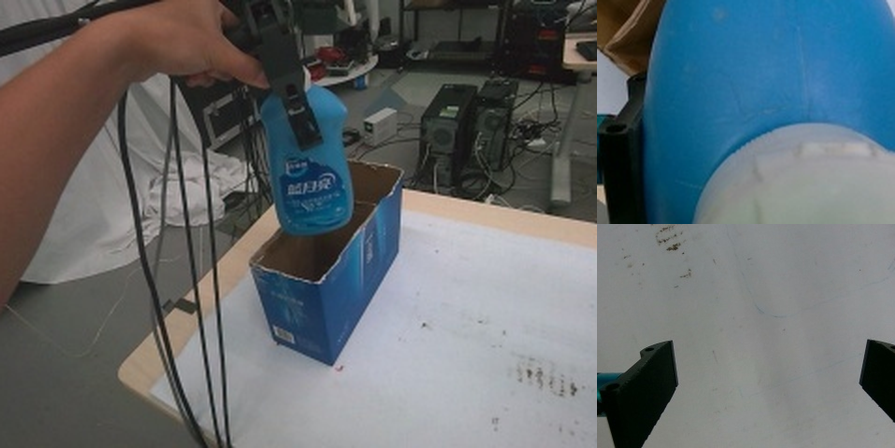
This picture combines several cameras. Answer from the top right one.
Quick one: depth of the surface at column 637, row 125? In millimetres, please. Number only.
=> 90
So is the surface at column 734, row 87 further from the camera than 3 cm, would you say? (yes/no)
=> Yes.
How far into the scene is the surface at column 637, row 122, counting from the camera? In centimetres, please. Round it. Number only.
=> 9
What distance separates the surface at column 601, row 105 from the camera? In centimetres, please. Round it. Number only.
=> 43
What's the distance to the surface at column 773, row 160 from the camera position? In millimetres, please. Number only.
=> 62
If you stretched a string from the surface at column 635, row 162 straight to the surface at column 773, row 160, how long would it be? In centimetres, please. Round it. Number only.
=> 4
